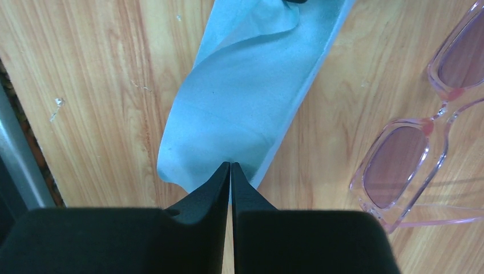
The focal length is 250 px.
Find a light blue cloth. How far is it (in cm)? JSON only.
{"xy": [269, 37], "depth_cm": 12.0}
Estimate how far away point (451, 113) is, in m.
0.118
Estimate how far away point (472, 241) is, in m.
0.222
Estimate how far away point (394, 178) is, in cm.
15.9
